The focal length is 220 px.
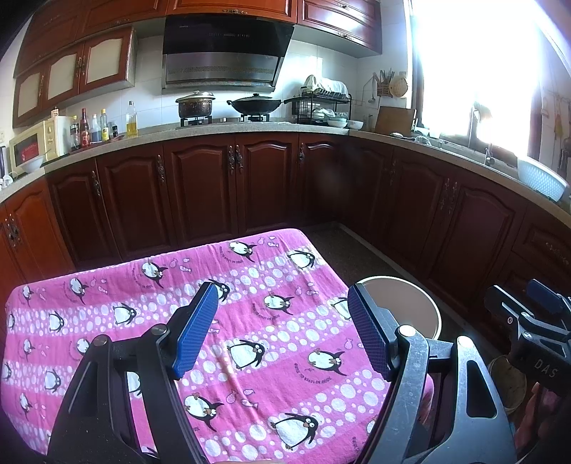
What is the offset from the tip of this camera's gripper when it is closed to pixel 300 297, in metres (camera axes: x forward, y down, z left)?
(0.265, 0.084, -0.033)

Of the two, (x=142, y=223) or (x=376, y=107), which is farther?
(x=376, y=107)

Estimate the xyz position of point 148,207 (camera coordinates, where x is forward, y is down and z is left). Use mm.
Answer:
(1081, -145, 761)

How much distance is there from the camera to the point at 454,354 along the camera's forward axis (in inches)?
2.23

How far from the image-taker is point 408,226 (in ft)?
3.735

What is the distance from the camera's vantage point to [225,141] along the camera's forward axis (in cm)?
111.0

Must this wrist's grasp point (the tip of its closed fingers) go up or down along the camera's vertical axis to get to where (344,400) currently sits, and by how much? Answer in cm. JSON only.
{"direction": "down", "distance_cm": 18.7}

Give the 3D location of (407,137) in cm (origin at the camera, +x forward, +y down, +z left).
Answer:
(118.5, -63.0, -81.9)

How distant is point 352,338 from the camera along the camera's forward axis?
31.3cm

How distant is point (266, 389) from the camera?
0.242 meters

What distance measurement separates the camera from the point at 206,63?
1158mm

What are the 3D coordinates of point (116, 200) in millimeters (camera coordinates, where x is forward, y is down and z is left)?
(964, -183, 933)

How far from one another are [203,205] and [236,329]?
1033 millimetres

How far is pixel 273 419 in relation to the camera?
7.97 inches

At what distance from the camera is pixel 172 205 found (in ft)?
3.748

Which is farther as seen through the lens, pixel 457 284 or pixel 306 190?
pixel 306 190

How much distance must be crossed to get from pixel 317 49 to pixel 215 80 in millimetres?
1015

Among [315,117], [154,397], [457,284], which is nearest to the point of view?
[154,397]

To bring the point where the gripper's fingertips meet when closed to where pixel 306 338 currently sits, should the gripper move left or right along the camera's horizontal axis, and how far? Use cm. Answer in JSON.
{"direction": "right", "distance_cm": 3.7}

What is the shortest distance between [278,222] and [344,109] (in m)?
1.269

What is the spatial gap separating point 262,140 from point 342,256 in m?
0.903

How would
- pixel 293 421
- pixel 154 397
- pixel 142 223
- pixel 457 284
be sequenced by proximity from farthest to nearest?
pixel 142 223
pixel 457 284
pixel 293 421
pixel 154 397

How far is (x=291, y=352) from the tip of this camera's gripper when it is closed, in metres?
0.220

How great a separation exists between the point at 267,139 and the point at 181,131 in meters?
0.497

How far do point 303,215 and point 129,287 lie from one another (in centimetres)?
134.7

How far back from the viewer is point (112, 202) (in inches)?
37.61

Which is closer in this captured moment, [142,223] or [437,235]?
[437,235]
